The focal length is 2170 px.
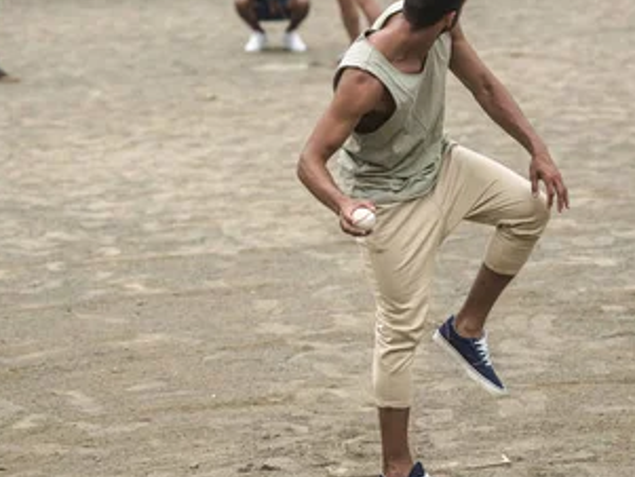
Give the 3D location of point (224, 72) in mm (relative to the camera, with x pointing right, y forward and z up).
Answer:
(-690, 16118, 1233)

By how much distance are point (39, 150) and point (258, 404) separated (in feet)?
19.2

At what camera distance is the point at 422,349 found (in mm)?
8297

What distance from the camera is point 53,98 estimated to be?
15.2 m

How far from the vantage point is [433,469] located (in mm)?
6709

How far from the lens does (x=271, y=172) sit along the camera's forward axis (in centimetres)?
1205

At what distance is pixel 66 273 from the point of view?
9.68 m

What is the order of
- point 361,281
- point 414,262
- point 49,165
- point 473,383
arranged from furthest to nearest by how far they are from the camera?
1. point 49,165
2. point 361,281
3. point 473,383
4. point 414,262

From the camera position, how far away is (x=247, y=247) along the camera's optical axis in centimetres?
1007

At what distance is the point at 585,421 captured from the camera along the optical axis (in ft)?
23.5

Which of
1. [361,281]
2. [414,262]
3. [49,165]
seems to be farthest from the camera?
[49,165]

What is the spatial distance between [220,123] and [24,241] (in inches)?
139

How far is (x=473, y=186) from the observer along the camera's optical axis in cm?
677

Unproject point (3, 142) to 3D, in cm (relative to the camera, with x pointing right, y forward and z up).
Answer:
(-196, 1343, 60)

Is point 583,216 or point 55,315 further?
point 583,216

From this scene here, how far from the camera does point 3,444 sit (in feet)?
23.3

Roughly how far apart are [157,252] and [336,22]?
30.3ft

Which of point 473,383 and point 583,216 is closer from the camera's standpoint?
point 473,383

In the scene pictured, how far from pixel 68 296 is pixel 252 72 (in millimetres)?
7033

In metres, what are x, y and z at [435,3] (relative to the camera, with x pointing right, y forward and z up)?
(0.34, 6.24, 0.68)

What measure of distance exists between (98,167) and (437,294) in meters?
3.79

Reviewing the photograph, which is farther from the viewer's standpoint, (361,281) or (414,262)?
(361,281)

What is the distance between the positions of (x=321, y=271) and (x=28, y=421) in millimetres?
2479
